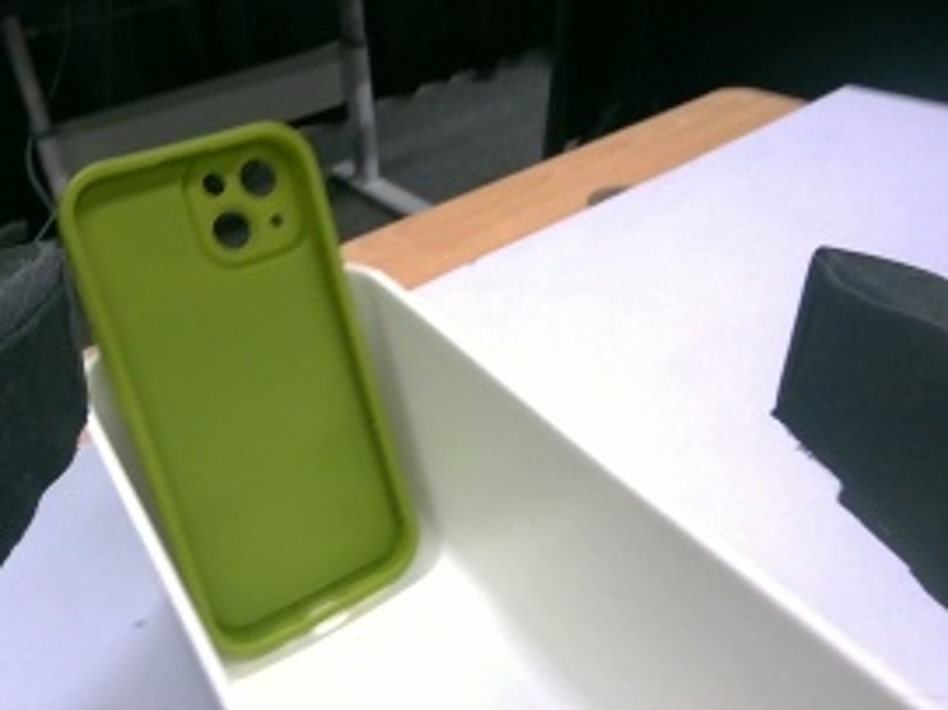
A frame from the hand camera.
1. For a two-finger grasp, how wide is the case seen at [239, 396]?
7.5 cm
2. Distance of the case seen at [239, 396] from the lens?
23.1 cm
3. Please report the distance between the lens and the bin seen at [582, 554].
18.6 cm
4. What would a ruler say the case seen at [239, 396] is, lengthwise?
15.4 cm
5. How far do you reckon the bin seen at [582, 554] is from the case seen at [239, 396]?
10.8 cm
